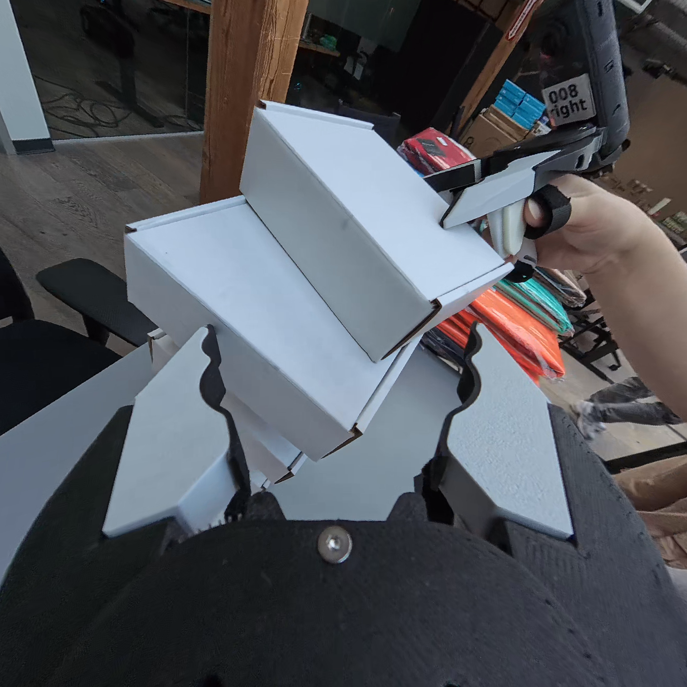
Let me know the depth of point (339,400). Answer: It's 14.3 cm away.
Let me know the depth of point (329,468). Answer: It's 50.1 cm away.
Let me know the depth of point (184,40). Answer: It's 313.6 cm away.
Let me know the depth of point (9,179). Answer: It's 140.2 cm away.
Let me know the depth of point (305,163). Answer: It's 15.3 cm away.
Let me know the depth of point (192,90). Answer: It's 231.2 cm away.
